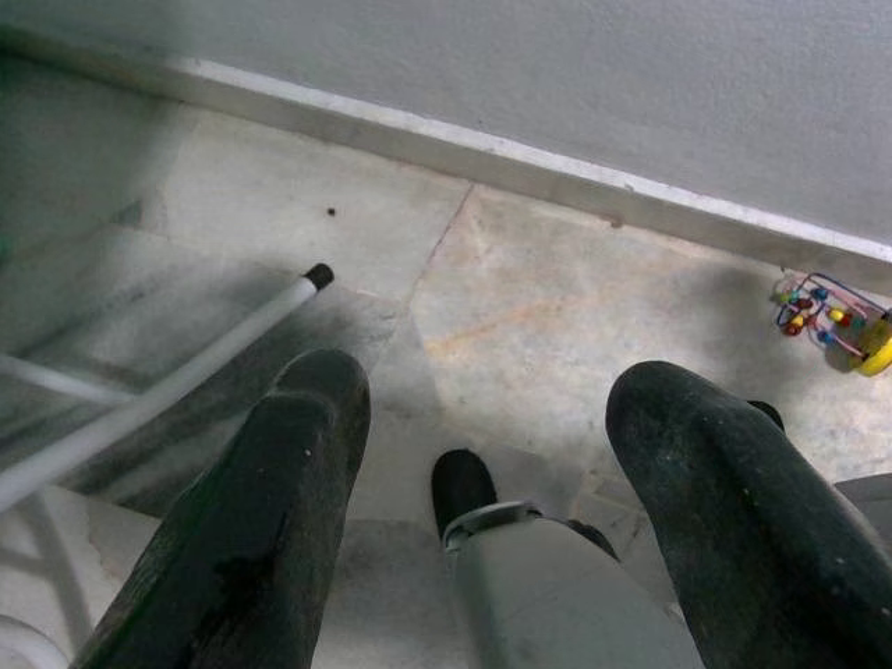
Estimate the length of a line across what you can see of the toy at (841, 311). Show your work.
Real size ≈ 7.2 cm
Edges: (824, 346), (852, 290)
Size in pixels = √((852 - 824)² + (346 - 290)²) = 63 px
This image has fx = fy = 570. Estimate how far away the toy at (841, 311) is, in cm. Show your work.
Depth = focal length · real size / size in pixels = 570 · 7.2 / 63 = 65.1 cm
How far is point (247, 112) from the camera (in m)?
0.703
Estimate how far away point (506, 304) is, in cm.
67.6
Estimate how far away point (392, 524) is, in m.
0.644
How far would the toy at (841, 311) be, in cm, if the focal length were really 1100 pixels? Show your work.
Depth = focal length · real size / size in pixels = 1100 · 7.2 / 63 = 125.7 cm
